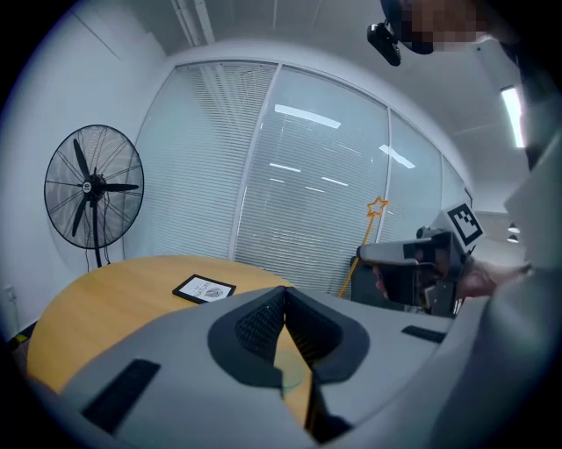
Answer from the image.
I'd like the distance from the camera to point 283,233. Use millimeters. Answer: 890 mm
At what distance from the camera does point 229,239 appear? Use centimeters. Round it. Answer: 85 cm
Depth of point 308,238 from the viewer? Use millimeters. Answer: 907 mm
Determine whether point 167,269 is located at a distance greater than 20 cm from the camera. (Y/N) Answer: Y
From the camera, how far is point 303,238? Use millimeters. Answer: 904 mm
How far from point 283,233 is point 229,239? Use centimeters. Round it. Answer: 37 cm
